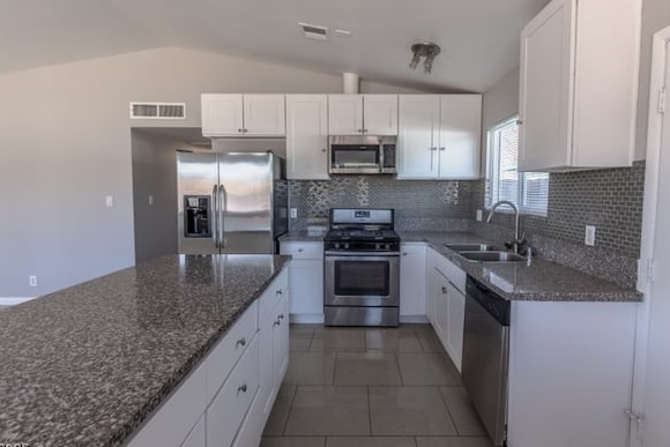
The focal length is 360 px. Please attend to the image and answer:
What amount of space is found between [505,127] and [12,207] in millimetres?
5411

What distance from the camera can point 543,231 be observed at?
248 centimetres

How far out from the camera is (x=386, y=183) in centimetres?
402

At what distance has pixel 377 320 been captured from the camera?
3472 mm

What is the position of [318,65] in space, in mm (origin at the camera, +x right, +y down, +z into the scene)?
(-174, -1647, 3717)

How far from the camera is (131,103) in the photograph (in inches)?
159

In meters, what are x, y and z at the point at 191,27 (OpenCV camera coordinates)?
(-1.33, -1.81, 3.28)

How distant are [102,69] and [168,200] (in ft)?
6.12

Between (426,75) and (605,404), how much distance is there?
113 inches

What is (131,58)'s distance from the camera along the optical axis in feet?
13.1

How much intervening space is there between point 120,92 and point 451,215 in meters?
3.97

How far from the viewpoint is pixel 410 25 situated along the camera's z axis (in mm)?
2484

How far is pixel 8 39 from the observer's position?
3.27 meters

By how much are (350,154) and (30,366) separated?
9.82 feet

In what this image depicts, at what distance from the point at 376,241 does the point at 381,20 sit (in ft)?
5.97

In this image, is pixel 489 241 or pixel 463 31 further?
pixel 489 241

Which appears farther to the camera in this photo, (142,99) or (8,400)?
(142,99)

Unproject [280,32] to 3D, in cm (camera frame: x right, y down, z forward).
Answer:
(-47, -164, 306)

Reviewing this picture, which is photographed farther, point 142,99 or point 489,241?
point 142,99

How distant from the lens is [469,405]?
2.26 m

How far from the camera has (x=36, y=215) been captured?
13.7ft

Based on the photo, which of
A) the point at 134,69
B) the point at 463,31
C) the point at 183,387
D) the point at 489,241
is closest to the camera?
the point at 183,387

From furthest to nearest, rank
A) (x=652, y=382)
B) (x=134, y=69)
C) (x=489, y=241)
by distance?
(x=134, y=69), (x=489, y=241), (x=652, y=382)
